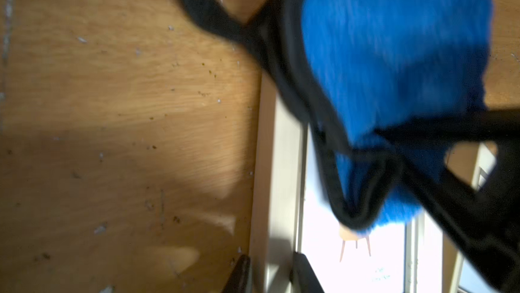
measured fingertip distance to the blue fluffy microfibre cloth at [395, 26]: 4.3 inches
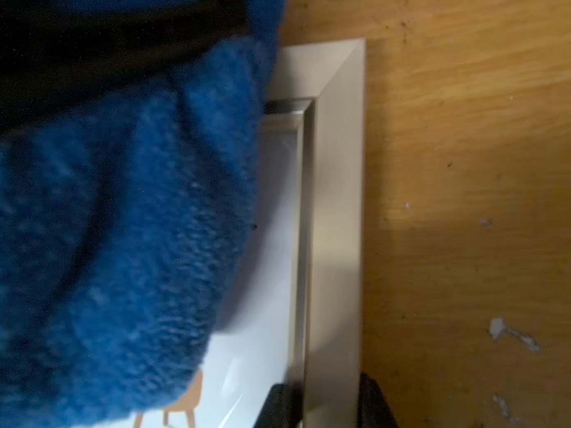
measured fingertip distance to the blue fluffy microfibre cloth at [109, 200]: 3.2 inches
